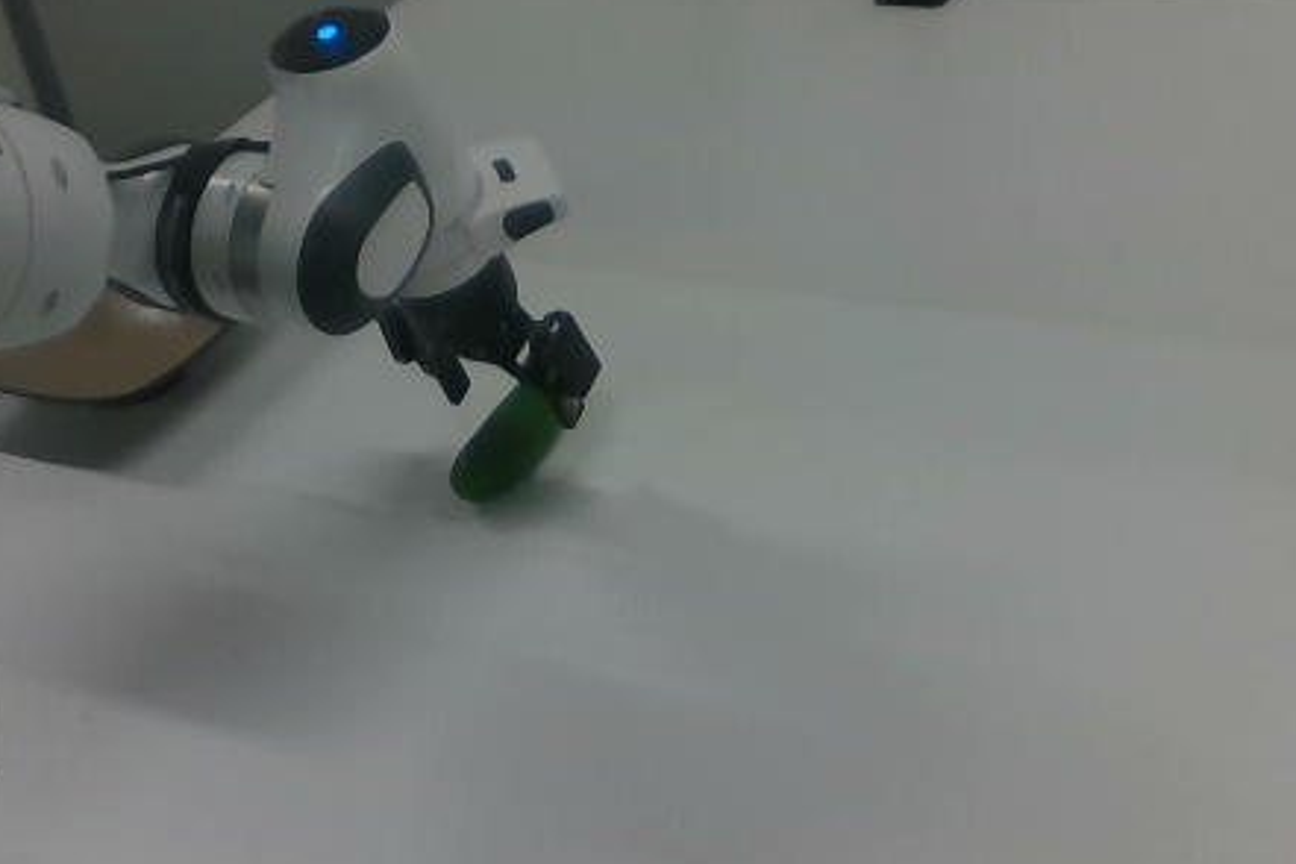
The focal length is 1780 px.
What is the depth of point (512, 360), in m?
1.153
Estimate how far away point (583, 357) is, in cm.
115.4
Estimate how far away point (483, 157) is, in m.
1.087
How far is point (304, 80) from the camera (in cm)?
95.3
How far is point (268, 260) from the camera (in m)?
0.942
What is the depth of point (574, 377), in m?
1.141
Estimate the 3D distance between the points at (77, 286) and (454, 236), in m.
0.323
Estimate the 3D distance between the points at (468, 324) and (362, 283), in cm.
16.4
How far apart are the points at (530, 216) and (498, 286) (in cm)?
5.9
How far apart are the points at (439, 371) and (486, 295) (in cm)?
13.4
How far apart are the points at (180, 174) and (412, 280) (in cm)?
15.8
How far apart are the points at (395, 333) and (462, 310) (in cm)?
10.7
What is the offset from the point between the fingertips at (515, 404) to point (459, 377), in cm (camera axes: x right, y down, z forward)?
-3.9, -1.8, 1.3
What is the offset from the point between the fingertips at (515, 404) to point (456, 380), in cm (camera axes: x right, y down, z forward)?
-4.1, -1.6, 1.0
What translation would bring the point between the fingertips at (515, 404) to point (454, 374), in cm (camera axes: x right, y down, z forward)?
-4.3, -2.0, 0.5
